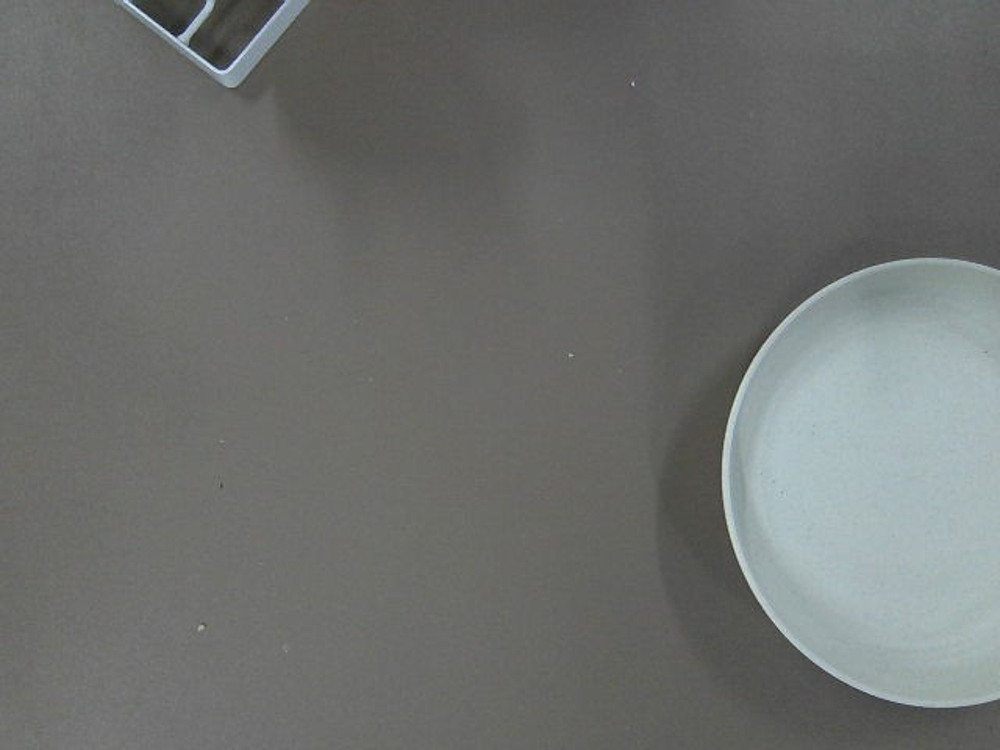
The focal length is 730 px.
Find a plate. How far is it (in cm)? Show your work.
Pixel: (863, 449)
Opposite edges: (860, 272), (860, 688)
Size in the image = 688 - 272 = 416 px
Actual size ≈ 19.2 cm
Distance from the camera = focal length * actual size / size in the image = 730 * 19.2 / 416 = 33.7 cm
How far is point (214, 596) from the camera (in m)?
0.327
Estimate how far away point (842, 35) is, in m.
0.369
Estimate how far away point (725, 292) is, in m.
0.354
